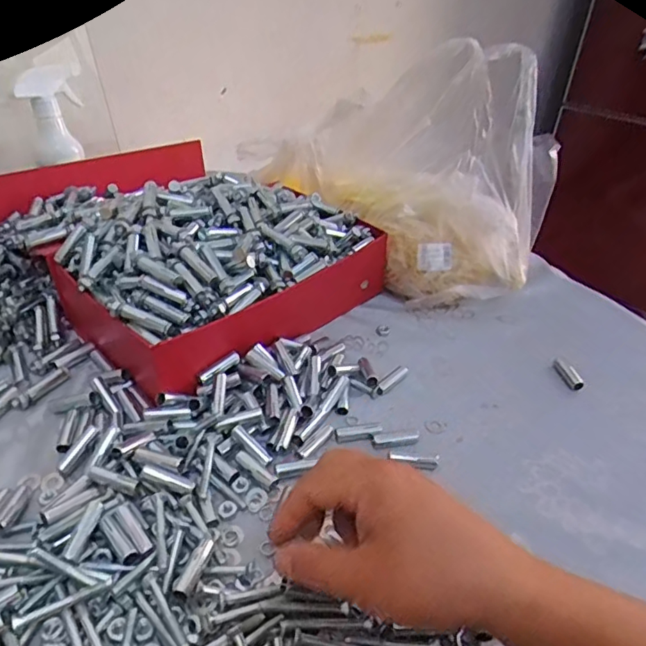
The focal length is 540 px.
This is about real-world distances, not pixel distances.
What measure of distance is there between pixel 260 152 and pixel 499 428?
1.501 ft

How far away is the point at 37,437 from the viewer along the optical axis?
436 mm

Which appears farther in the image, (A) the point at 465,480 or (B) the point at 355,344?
(B) the point at 355,344

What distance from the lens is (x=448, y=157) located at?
2.054 feet

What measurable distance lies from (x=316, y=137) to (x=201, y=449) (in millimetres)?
426

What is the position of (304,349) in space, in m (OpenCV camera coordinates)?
(-0.017, 0.025, 0.504)

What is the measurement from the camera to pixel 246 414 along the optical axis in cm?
44.1

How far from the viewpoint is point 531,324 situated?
1.984ft

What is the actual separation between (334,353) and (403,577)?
0.891ft

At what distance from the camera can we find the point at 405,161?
0.664 metres

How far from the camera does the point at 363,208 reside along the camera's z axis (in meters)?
0.641

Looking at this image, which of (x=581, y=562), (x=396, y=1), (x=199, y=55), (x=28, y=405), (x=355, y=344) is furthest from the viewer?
(x=396, y=1)

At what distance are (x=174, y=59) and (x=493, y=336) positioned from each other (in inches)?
26.77

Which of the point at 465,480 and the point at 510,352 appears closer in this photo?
the point at 465,480

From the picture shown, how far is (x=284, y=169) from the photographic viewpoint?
0.694m

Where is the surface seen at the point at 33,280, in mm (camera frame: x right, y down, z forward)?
(-301, -44, 560)

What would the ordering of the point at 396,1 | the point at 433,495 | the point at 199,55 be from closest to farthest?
1. the point at 433,495
2. the point at 199,55
3. the point at 396,1

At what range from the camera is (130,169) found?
70.3 centimetres

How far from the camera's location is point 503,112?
0.592m

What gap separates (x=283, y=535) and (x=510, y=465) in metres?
0.218

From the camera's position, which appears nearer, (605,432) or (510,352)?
(605,432)

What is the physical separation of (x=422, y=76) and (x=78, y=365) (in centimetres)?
48.5

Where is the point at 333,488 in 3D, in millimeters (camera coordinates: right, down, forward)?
(6, 93, 301)
